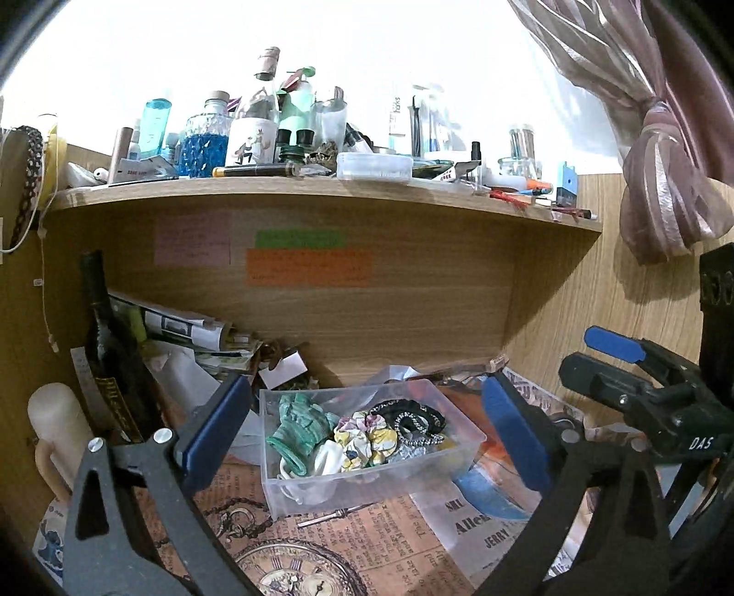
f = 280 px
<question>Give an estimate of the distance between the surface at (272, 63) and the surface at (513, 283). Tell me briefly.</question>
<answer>Close to 58.2 cm.</answer>
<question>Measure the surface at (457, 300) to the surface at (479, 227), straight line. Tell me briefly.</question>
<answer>15.1 cm or so.</answer>
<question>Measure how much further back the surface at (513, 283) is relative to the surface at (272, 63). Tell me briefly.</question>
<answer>Depth difference is 33.5 cm.</answer>
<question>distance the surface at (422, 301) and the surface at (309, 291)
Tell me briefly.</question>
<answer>Looks like 20.6 cm.</answer>
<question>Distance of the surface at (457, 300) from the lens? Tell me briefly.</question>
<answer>Estimated at 53.5 cm.</answer>
